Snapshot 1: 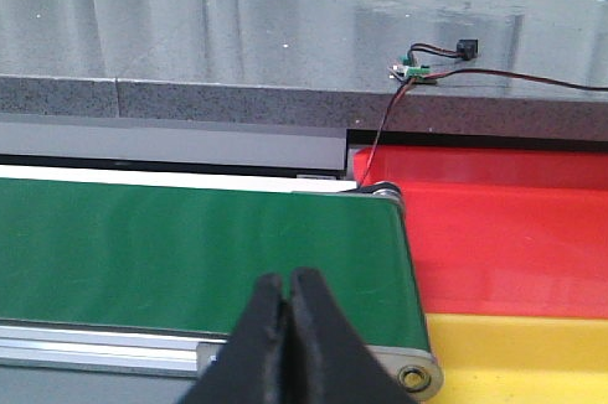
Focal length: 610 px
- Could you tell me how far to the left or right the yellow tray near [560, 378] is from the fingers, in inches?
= right 6.3
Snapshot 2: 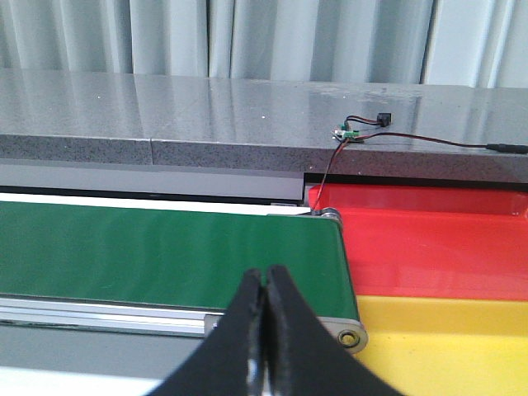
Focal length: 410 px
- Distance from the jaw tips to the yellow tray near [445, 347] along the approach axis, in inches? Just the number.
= 7.3
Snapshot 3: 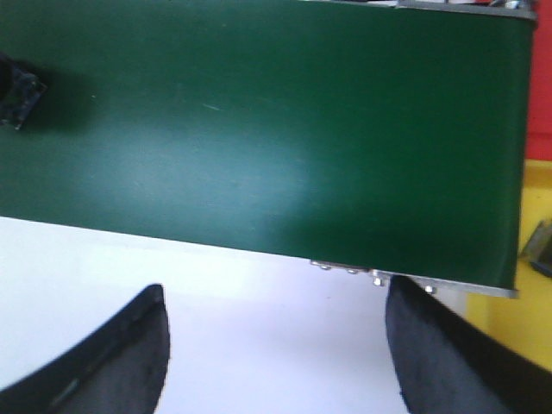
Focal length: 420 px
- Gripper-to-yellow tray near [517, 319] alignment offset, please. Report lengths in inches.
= right 6.5, down 4.4
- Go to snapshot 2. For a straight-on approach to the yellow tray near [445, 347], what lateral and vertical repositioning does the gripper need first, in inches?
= right 6.1, down 7.1
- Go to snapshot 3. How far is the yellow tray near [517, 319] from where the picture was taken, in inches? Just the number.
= 11.6
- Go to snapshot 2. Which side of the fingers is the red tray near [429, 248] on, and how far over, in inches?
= right 7.9
